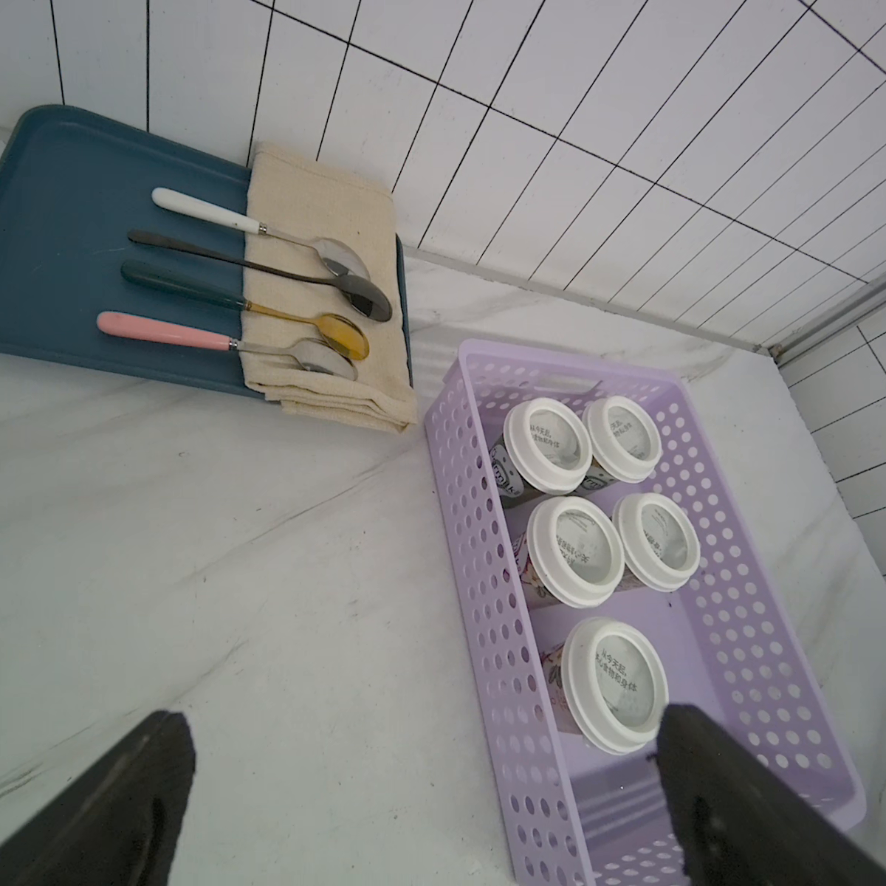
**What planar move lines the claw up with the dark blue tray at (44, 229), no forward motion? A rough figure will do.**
256 millimeters to the left / 57 millimeters up.

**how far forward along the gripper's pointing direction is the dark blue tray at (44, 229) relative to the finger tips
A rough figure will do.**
315 millimeters.

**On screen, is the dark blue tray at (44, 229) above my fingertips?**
Yes.

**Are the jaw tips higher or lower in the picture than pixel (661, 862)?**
Higher.

